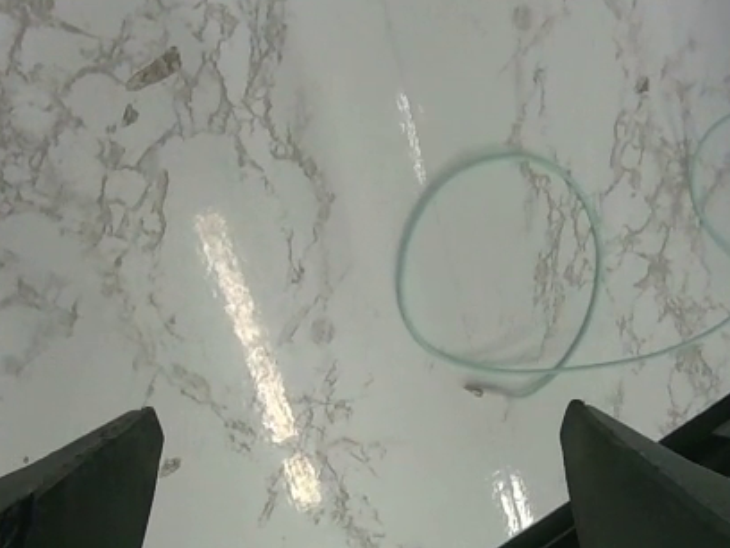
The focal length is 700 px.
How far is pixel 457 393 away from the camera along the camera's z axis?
1.236 feet

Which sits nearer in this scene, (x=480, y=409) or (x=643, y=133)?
(x=480, y=409)

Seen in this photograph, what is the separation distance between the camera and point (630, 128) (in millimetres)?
421

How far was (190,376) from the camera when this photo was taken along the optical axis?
12.05 inches

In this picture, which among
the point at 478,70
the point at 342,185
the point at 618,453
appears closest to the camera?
the point at 618,453

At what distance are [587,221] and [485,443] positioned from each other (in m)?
0.142

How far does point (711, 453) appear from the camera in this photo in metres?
0.494

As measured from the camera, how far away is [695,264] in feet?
1.516

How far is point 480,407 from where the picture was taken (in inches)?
15.17

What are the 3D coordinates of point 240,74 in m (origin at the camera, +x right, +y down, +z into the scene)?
(-0.053, -0.084, 0.307)

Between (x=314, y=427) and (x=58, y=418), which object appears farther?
(x=314, y=427)

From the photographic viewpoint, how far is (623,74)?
0.414m

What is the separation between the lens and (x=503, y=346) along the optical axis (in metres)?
0.390

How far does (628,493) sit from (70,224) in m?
0.239

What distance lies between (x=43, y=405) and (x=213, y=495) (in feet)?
0.281

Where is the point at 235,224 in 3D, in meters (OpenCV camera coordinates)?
(-0.057, -0.021, 0.311)

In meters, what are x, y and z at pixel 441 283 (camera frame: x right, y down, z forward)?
(0.039, 0.006, 0.366)

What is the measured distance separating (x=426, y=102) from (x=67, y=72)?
0.538 feet

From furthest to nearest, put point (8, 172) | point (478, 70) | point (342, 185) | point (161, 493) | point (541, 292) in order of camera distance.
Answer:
point (541, 292)
point (478, 70)
point (342, 185)
point (161, 493)
point (8, 172)

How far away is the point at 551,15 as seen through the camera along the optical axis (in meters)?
0.385

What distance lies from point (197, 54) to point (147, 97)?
0.028 m

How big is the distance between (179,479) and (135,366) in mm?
56
